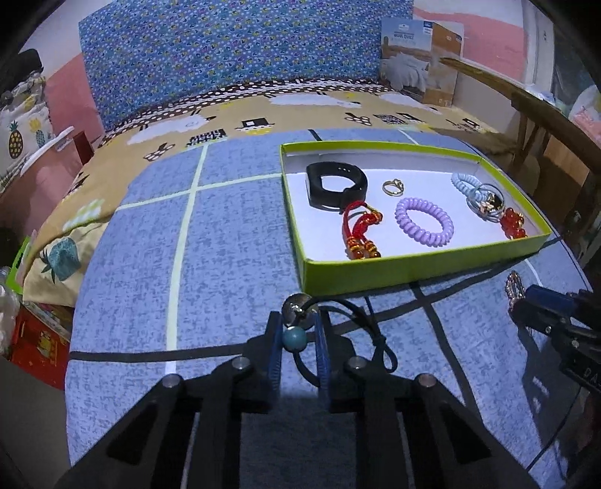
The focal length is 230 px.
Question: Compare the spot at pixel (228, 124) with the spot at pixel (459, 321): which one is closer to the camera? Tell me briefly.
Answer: I'd say the spot at pixel (459, 321).

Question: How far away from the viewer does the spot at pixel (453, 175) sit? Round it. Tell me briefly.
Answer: Maybe 22 cm.

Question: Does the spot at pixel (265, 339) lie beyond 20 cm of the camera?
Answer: no

